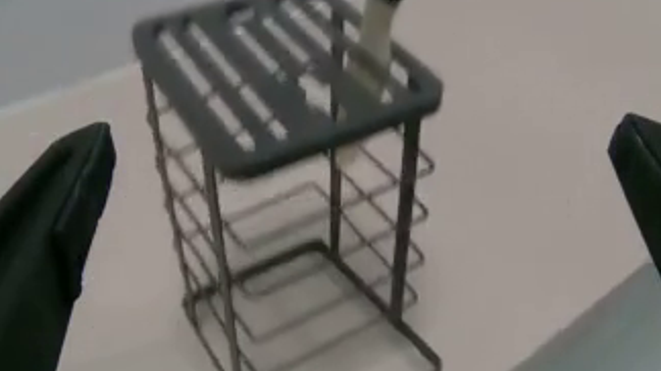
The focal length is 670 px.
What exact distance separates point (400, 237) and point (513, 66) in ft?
1.484

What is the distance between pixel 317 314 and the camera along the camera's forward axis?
1.496 ft

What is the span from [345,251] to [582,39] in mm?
516

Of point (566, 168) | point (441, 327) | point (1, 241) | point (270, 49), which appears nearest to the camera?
point (1, 241)

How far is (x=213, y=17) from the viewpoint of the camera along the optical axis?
347 mm

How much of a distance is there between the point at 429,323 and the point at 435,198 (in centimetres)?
13.9

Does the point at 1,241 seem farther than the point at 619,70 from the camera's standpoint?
No

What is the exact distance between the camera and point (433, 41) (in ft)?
2.747

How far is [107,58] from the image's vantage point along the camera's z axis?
78.6 cm

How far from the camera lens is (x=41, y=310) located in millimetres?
96

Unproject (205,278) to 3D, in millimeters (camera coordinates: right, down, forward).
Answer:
(-91, 67, 484)

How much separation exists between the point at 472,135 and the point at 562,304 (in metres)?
0.224

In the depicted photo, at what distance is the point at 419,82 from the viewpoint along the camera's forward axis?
31.0 cm

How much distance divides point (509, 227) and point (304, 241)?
164mm

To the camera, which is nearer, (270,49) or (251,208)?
(270,49)

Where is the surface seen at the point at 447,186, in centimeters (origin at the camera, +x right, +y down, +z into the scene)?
(10.1, 0.1, 58.2)

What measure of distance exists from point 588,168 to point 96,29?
55.2cm

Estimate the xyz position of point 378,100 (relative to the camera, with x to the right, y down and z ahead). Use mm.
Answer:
(21, -37, 297)

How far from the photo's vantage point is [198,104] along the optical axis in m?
0.289

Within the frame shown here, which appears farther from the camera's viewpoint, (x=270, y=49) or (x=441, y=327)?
(x=441, y=327)

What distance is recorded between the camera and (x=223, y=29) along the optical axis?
1.112 ft

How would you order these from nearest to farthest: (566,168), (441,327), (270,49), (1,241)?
(1,241)
(270,49)
(441,327)
(566,168)

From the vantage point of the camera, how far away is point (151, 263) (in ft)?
1.647
